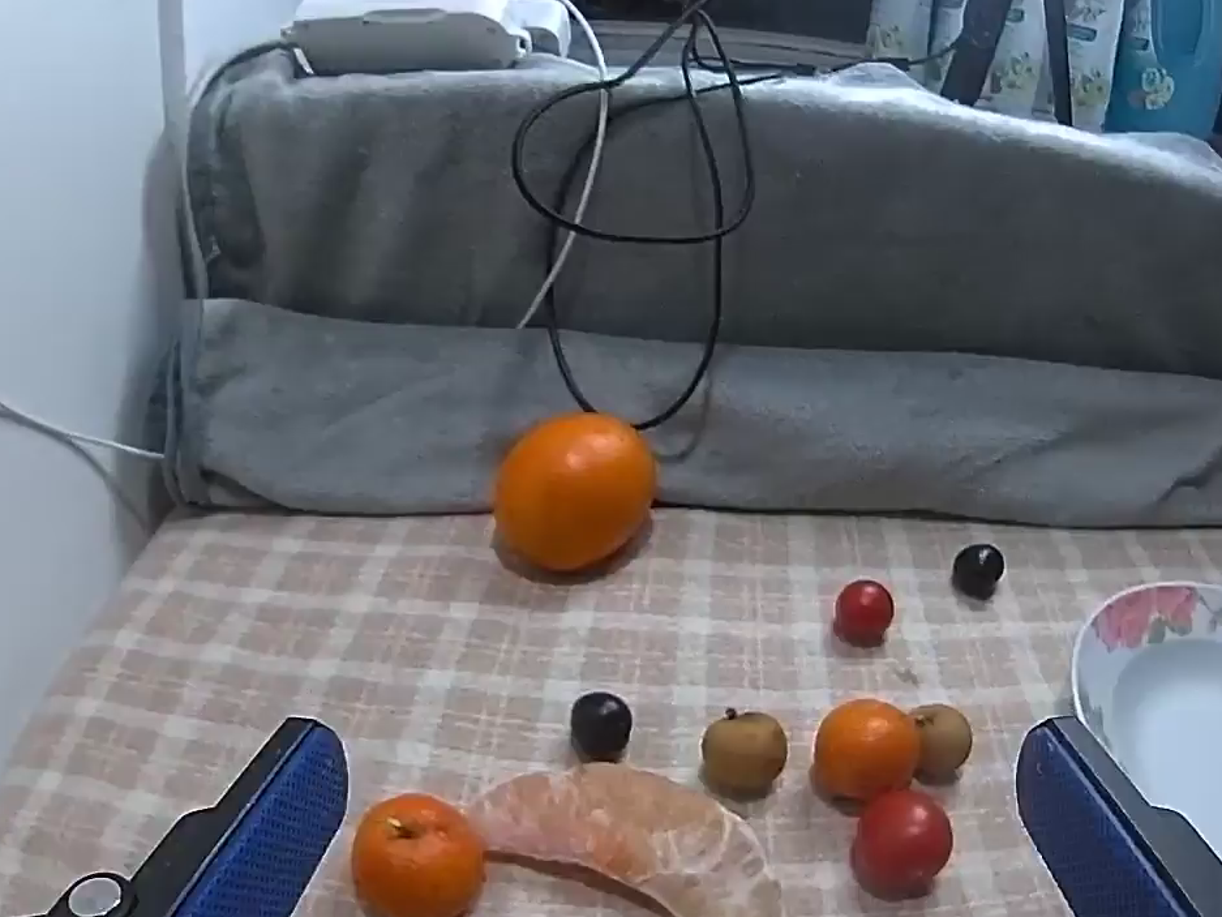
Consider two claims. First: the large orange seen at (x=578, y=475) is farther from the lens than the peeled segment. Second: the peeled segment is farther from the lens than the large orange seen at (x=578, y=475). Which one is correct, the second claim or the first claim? the first claim
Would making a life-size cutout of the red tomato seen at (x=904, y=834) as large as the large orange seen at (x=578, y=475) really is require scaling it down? no
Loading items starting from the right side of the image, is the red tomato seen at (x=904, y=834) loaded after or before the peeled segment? before
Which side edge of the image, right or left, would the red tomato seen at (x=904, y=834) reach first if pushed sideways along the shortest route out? right
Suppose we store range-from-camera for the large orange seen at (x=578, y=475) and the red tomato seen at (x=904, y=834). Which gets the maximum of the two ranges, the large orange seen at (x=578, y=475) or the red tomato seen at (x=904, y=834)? the large orange
